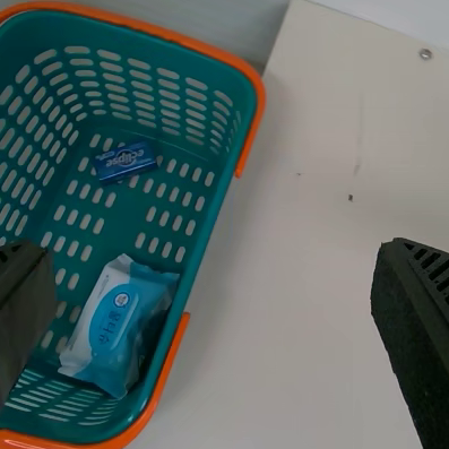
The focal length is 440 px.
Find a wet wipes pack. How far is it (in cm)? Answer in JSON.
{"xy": [120, 324], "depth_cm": 46.6}
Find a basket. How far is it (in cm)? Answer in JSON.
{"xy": [61, 83], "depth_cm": 49.7}
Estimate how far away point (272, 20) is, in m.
0.570
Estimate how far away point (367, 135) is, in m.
0.476
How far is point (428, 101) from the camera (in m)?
0.498
